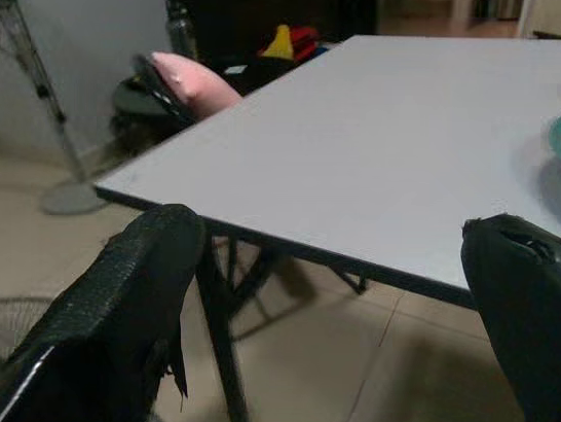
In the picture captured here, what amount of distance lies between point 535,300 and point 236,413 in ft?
2.23

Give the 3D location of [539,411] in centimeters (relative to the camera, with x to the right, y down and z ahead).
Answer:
(4.4, 3.4, 7.0)

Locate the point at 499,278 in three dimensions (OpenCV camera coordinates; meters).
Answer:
(0.044, 0.013, 0.082)

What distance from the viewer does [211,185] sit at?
0.40m

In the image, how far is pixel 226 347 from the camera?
57.4cm

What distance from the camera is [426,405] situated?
2.730ft

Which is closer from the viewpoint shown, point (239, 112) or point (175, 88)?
point (239, 112)

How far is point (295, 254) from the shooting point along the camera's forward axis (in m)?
0.32

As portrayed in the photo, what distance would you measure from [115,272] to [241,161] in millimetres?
366

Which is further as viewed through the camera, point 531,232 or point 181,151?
point 181,151

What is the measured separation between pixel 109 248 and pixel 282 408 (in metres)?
0.88

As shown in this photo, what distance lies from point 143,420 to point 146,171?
0.39 meters

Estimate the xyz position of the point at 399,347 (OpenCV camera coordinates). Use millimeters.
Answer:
(267, 306, 936)

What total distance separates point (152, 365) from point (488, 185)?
330 mm

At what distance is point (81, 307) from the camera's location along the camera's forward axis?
0.206ft

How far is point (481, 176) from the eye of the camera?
350 millimetres

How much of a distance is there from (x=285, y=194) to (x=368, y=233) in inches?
3.58

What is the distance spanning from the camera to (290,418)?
33.32 inches

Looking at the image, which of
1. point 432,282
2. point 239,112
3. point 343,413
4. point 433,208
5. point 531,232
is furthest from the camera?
point 343,413

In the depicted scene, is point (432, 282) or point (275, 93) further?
point (275, 93)

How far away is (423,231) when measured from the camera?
0.30 meters

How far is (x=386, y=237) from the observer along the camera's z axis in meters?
0.30

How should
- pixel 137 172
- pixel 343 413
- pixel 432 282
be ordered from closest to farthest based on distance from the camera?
pixel 432 282
pixel 137 172
pixel 343 413
